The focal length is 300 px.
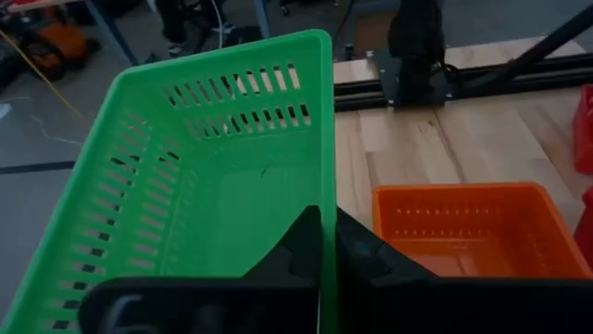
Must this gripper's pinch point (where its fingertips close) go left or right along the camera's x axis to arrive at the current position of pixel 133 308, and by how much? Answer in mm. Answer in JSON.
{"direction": "left", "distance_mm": 29}

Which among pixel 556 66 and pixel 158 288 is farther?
pixel 556 66

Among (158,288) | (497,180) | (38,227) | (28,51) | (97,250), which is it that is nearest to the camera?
(158,288)

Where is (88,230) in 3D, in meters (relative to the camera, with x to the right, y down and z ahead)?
(-0.097, 0.028, 0.137)

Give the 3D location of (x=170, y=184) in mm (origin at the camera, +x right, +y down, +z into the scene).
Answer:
(-80, 9, 186)

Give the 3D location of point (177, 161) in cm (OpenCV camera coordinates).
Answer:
(-7.8, -0.5, 19.4)

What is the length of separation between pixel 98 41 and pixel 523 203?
14.271 ft

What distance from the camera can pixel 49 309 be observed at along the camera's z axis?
11.8cm

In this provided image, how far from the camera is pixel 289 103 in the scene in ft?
0.588

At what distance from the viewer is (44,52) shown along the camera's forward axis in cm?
289.2

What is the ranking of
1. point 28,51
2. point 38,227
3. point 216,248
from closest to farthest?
point 216,248, point 38,227, point 28,51

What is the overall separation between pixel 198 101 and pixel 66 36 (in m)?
3.798

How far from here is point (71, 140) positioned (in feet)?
7.360

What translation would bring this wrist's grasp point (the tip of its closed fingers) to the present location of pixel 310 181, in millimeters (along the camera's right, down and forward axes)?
(-3, -12, 69)

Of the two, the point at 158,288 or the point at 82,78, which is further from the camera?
the point at 82,78

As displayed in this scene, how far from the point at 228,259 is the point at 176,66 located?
0.362 feet

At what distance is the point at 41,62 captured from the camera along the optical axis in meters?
2.930

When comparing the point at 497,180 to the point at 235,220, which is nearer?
the point at 235,220

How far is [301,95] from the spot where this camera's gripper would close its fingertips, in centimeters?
9.0

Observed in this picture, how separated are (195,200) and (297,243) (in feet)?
0.438

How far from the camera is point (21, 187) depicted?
197.4 centimetres

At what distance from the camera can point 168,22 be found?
9.538ft

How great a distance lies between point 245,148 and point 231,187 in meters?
0.028

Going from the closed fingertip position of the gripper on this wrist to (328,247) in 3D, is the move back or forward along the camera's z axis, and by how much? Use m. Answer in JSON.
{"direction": "back", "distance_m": 0.020}

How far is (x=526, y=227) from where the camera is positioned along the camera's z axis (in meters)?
0.207

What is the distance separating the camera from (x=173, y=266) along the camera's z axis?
170 millimetres

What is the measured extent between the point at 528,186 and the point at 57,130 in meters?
3.025
